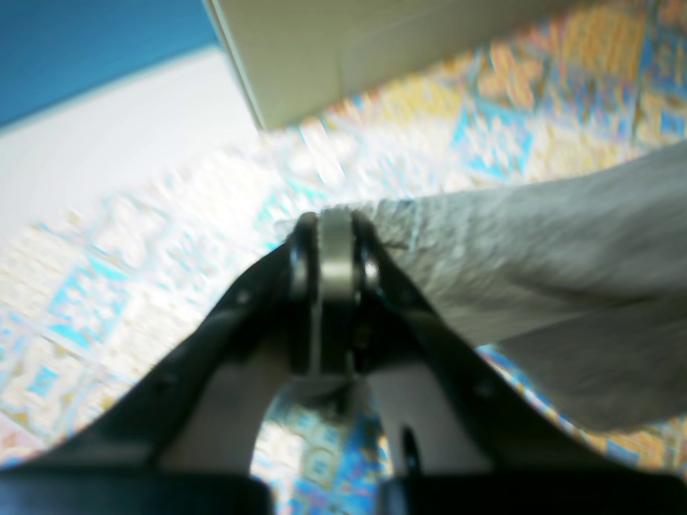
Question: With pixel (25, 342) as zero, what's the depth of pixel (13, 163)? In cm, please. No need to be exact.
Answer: ~8 cm

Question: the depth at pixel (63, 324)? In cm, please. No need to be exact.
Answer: ~42 cm

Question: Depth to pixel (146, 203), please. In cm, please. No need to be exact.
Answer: ~46 cm

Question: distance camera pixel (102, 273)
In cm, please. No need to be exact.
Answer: ~44 cm

